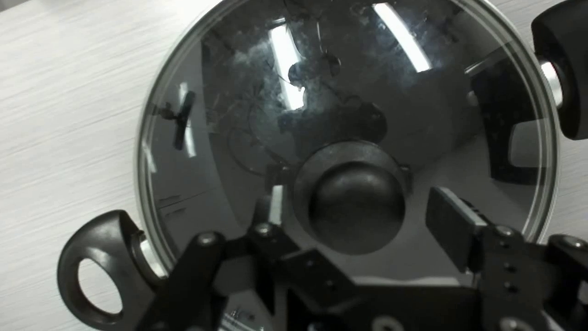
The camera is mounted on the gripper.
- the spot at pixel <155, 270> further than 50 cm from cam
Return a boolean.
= false
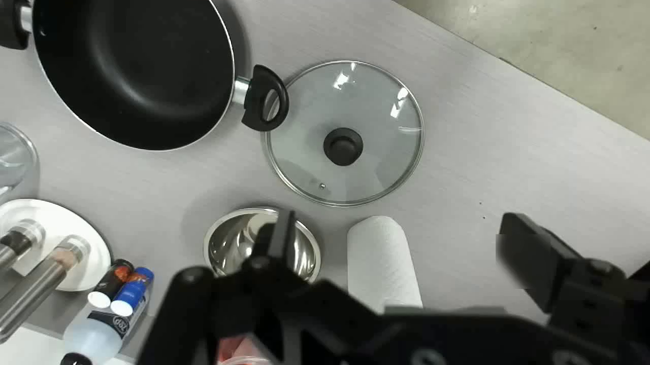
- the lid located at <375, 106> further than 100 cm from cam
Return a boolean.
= false
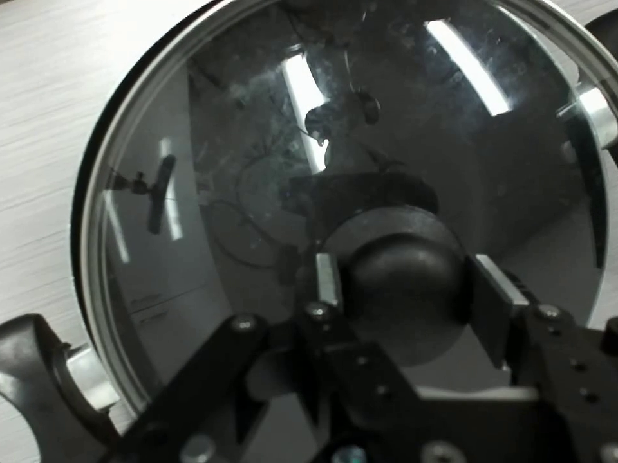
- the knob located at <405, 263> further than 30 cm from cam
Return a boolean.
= false
